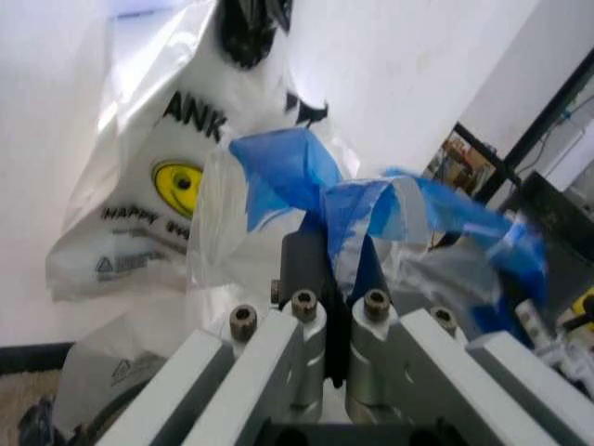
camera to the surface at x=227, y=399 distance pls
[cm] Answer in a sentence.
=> The distance between the lens and the surface at x=227, y=399 is 6.0 centimetres.
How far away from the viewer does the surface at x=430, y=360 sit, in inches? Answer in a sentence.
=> From the lens, the surface at x=430, y=360 is about 2.6 inches away.
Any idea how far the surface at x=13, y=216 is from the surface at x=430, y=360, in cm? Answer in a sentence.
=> In the real scene, the surface at x=13, y=216 and the surface at x=430, y=360 are separated by 48.7 centimetres, point to point.
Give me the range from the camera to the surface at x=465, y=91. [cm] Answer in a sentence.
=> The distance between the lens and the surface at x=465, y=91 is 60.3 centimetres.
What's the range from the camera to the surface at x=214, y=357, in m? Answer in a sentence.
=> The distance from the camera to the surface at x=214, y=357 is 0.072 metres.
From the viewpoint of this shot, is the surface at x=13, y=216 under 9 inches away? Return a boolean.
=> false
